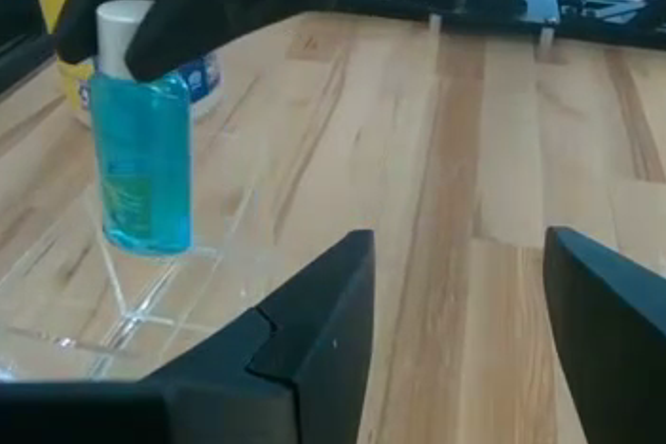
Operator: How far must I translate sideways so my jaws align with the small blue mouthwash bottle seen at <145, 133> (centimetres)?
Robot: left: 9.7 cm
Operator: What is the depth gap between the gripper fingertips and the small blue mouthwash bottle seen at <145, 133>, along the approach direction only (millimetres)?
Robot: 92 mm
